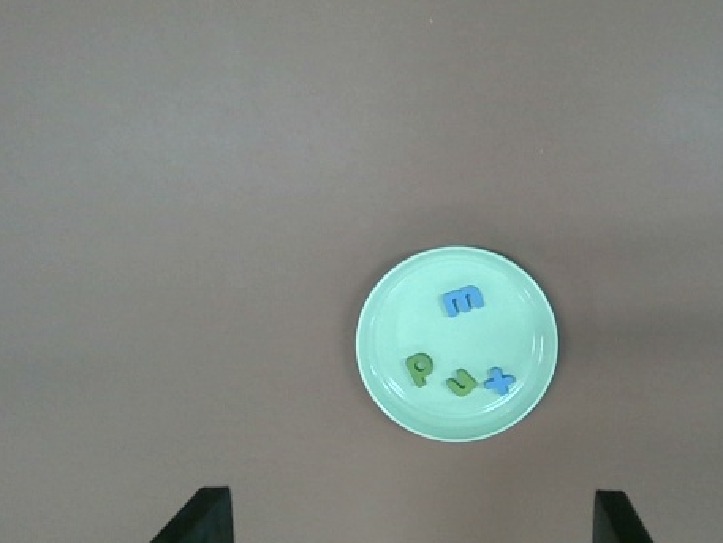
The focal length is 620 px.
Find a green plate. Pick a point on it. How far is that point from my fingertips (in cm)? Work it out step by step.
Where the fingertips would meet: pixel (412, 525), depth ≈ 16.4 cm
Green plate: pixel (399, 320), depth ≈ 62.4 cm
Forward = object depth − fingertip depth = 62.4 − 16.4 = 46.0 cm
Right of the fingertips ≈ -4.2 cm
Down from the fingertips ≈ -3.5 cm
Straight-line distance = √(forward² + right² + down²) = √(46.0² + (-4.2)² + (-3.5)²) = 46.3 cm
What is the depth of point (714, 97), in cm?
59.3
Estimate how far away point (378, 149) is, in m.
0.596
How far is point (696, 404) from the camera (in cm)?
65.0
